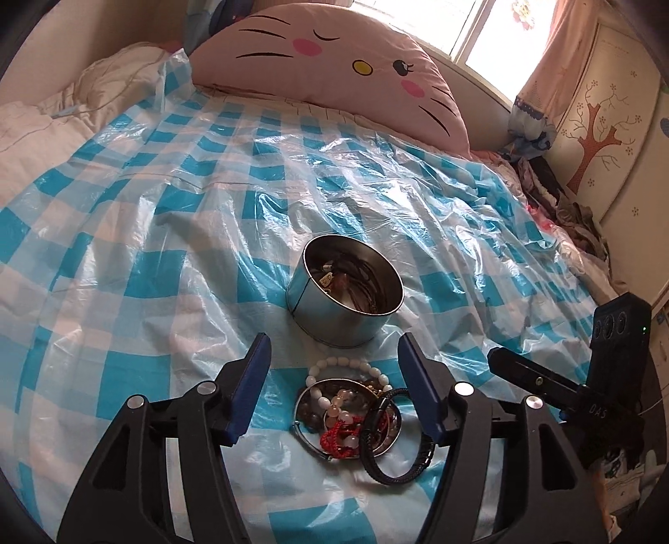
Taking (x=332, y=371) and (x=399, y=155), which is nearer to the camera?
(x=332, y=371)

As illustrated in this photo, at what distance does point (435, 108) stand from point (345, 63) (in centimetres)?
35.9

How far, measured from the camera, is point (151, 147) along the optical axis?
12.59 inches

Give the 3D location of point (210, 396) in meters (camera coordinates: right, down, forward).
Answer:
(-0.038, 0.039, 0.069)

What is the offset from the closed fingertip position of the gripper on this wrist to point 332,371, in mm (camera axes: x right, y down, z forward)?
(0, 45, 68)

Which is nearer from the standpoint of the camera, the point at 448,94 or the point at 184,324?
the point at 184,324

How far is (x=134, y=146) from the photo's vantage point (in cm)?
29.7

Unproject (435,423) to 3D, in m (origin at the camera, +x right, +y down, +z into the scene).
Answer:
(0.034, 0.049, 0.069)

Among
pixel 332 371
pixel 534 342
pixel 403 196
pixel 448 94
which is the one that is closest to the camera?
pixel 332 371

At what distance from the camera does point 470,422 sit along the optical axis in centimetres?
5.8

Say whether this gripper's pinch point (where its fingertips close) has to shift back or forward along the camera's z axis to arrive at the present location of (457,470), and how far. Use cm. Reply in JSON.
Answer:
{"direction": "back", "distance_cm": 8.7}

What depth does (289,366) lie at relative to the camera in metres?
0.188

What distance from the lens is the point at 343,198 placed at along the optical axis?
376 mm

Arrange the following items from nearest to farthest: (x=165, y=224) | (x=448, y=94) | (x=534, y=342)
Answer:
(x=165, y=224), (x=534, y=342), (x=448, y=94)

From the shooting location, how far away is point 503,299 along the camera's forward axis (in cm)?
33.4

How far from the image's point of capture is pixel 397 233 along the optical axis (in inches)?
13.69

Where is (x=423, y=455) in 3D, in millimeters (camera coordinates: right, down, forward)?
(69, 139, 151)

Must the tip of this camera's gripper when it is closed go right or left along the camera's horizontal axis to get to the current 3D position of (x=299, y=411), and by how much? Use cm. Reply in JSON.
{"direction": "left", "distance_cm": 2.3}

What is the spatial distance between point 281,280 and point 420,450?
0.195 m

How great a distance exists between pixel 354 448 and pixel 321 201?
1.005ft

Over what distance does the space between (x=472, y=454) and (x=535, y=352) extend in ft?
1.150

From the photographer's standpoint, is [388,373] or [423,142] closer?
[388,373]

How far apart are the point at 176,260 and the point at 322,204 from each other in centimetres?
21.0

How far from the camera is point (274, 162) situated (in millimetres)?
402

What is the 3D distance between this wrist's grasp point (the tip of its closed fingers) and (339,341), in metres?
0.087

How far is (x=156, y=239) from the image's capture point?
0.709 ft

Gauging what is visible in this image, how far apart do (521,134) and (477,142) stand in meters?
0.297
